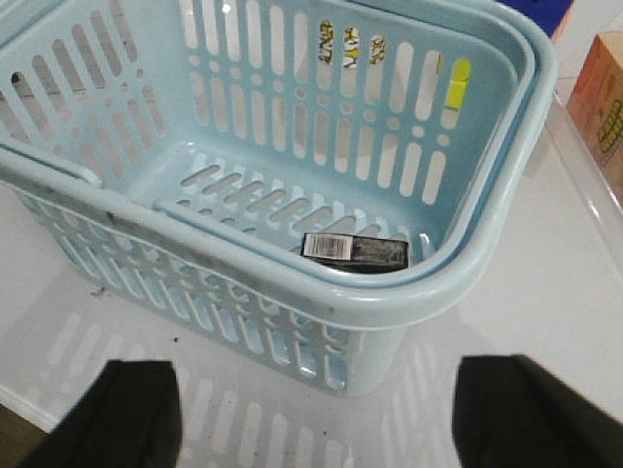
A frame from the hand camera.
From where the camera sits, does point 499,369 lie nearer than point 387,298? Return a boolean.
true

Distance from camera: which is greater, point 53,433 or point 466,57?
The farther one is point 466,57.

I want the one farther from the camera, point 418,269 or point 130,319.
point 130,319

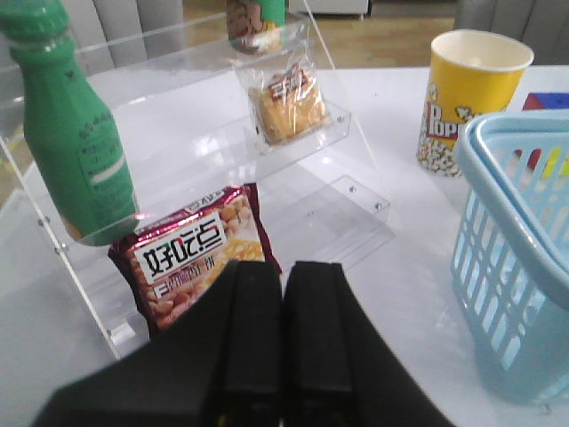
From where the camera sits, does point 115,326 lie nearer than point 316,173? Return a boolean.
true

Distance from camera: which is greater, point 174,107 or point 513,269?
The farther one is point 174,107.

I want the one farther from the camera, point 286,121 or point 197,130.
point 197,130

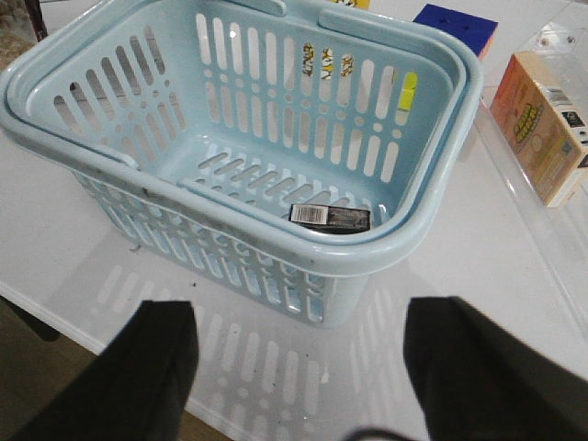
From where the camera sits, does point 435,50 lie nearer than point 331,272? Return a boolean.
false

Distance from camera: which is greater, point 269,279 or point 21,24?
The farther one is point 21,24.

I want the one farther from the camera, point 483,106 or point 381,316.
point 483,106

